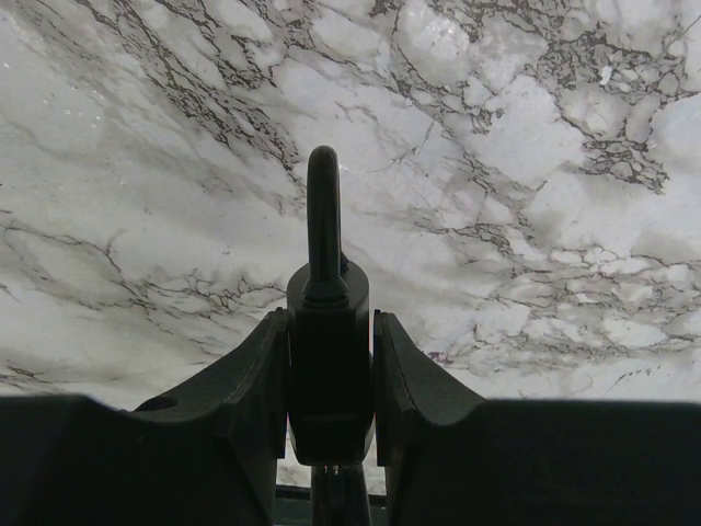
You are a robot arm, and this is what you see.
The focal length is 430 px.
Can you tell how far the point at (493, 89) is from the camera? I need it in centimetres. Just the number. 18.8
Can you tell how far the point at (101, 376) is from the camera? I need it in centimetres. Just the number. 26.4
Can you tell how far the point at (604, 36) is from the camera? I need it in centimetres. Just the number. 18.0
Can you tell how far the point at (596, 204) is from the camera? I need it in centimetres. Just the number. 24.0
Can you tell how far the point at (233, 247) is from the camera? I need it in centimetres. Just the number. 21.8
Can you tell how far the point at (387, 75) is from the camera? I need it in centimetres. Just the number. 17.6
